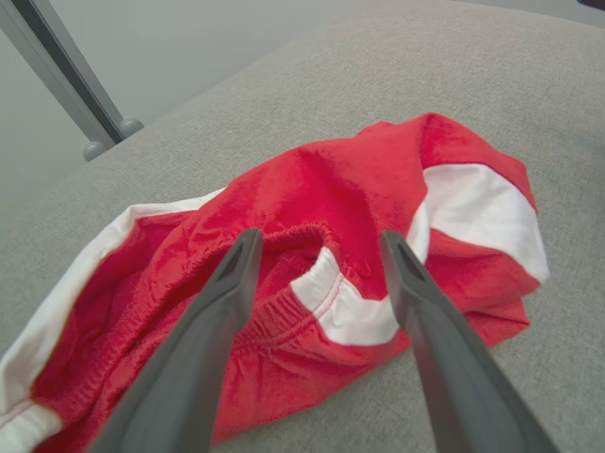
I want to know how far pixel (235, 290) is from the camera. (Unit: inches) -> Roughly 3.2 inches from the viewpoint.
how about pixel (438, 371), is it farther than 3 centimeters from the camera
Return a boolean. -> True
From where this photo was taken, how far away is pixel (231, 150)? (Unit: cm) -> 26.5 centimeters from the camera.
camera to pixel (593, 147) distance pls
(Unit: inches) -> 8.3 inches or so.
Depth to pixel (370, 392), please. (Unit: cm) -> Pixel (370, 392) sits about 14.3 centimeters away.
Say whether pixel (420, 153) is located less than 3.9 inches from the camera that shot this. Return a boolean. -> False
